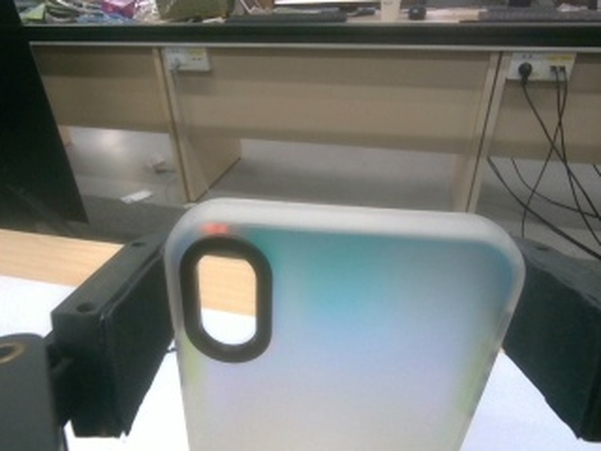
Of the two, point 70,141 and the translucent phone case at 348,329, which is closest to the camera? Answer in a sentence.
The translucent phone case at 348,329 is in front.

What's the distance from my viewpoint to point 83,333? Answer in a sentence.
Its depth is about 6.7 cm.

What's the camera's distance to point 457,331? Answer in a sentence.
That's 8.1 cm.

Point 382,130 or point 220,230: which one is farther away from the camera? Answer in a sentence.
I think point 382,130.

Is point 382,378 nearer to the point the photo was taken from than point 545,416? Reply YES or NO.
YES

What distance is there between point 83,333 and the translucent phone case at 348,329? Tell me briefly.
Best guess: 4.8 cm.

